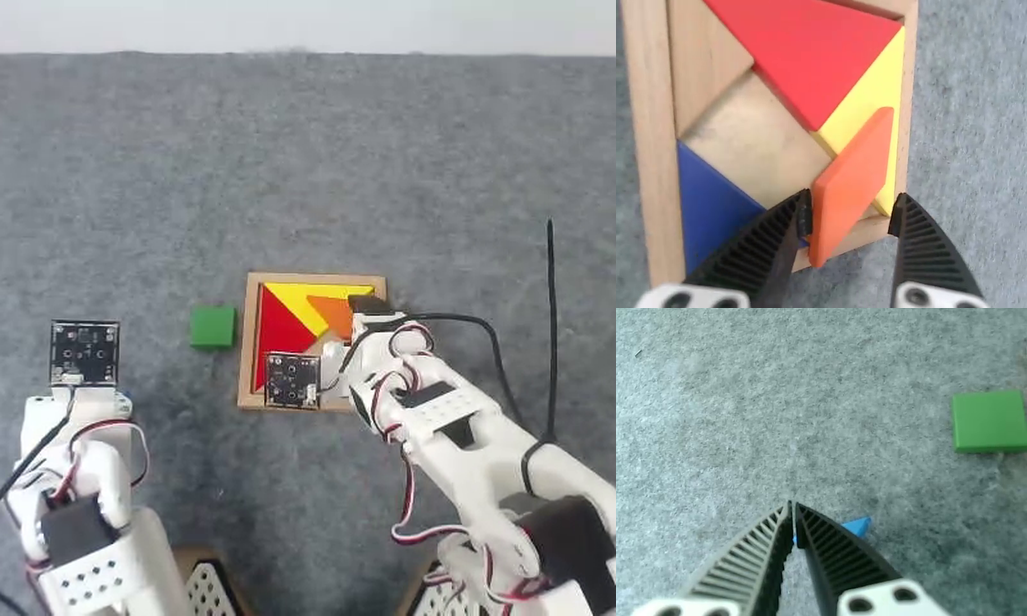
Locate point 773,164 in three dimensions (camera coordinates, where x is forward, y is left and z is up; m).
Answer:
(0.115, 0.022, -0.004)

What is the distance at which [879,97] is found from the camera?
136 mm

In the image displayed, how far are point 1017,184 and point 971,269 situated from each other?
0.10 meters

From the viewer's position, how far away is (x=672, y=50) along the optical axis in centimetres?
8.4

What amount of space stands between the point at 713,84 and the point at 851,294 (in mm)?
130

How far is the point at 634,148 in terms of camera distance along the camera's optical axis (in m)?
0.09

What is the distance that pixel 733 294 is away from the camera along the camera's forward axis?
0.07m

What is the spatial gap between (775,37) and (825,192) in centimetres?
6.0

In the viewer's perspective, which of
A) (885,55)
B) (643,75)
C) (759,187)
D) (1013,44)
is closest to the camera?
(643,75)

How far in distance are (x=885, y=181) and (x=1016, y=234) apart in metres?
0.24

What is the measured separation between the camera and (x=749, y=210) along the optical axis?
10.8 cm

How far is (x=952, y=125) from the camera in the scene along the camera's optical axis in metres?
0.20

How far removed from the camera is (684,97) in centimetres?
8.7

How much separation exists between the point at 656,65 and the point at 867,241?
0.396ft

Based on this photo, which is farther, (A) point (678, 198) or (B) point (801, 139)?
(B) point (801, 139)

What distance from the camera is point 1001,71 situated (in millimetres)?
229

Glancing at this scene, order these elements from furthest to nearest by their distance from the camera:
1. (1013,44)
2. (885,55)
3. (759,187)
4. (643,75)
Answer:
(1013,44) > (885,55) > (759,187) > (643,75)

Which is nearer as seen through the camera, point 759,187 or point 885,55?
point 759,187

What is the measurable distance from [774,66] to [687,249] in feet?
0.22

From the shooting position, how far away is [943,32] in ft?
0.57

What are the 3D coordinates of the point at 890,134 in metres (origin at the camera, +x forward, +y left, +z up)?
(0.140, -0.030, 0.009)

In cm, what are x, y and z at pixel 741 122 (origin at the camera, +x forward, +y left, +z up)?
(10.5, 3.1, 1.1)

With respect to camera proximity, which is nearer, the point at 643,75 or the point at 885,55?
the point at 643,75
